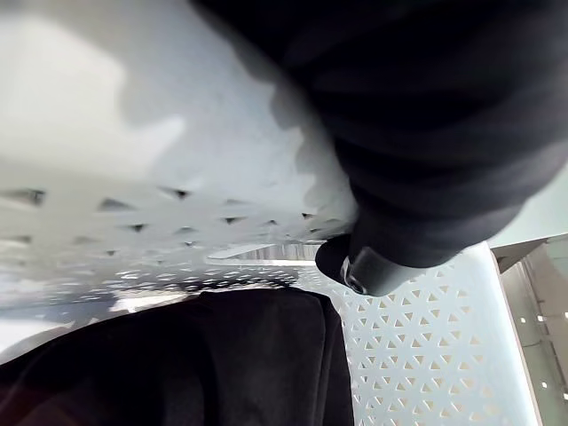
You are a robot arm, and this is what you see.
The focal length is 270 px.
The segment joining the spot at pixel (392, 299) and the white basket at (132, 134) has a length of 20.8 centimeters.
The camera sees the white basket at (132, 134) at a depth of 4.5 centimeters.
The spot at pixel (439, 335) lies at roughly 18.6 centimeters from the camera.
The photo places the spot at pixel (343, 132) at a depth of 6.2 centimeters.
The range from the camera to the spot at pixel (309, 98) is 6.0 centimeters.
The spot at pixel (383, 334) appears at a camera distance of 20.8 centimeters.
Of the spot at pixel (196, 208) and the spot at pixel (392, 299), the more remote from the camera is the spot at pixel (392, 299).
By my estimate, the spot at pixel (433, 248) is 7.7 centimeters from the camera.
